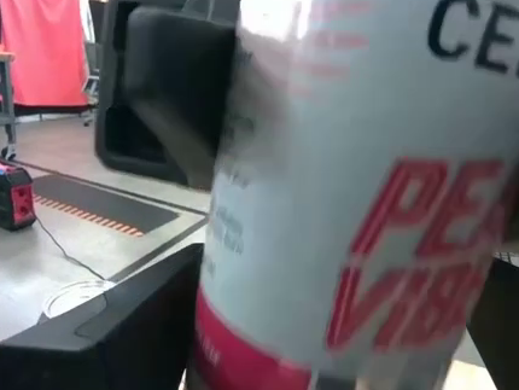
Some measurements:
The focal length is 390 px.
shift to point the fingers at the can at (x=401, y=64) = 0.4 cm right, 5.4 cm up
